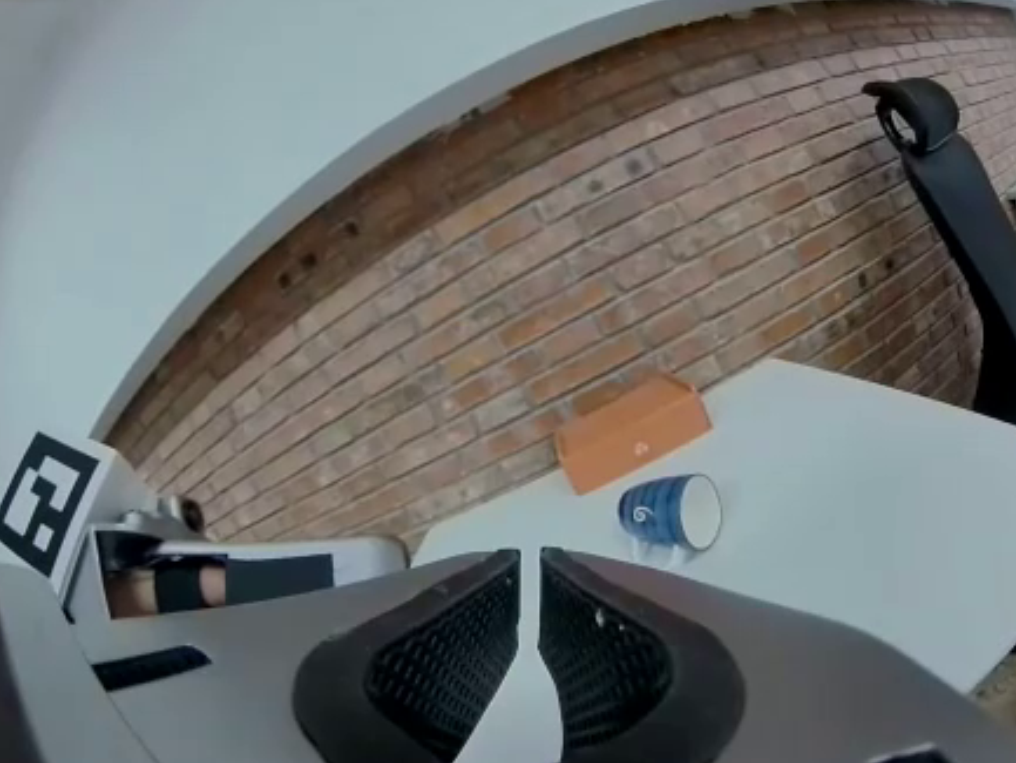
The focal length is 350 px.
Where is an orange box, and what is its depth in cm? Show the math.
Position in the image: (660, 414)
Edge pixels: (561, 466), (697, 396)
Size in pixels = √((697 - 561)² + (466 - 396)²) = 153 px
True size ≈ 23.5 cm
Depth = focal length · true size / size in pixels = 350 · 23.5 / 153 = 53.8 cm
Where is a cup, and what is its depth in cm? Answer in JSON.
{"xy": [676, 515], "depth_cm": 30.4}
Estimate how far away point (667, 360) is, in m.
0.64
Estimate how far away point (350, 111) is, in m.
0.47
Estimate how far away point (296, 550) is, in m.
0.12
